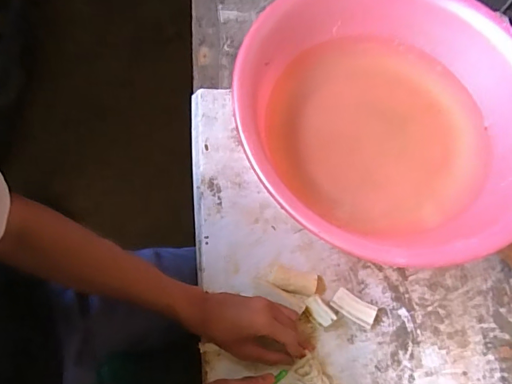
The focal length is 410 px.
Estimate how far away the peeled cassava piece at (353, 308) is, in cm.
54.2
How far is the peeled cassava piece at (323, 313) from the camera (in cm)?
52.8
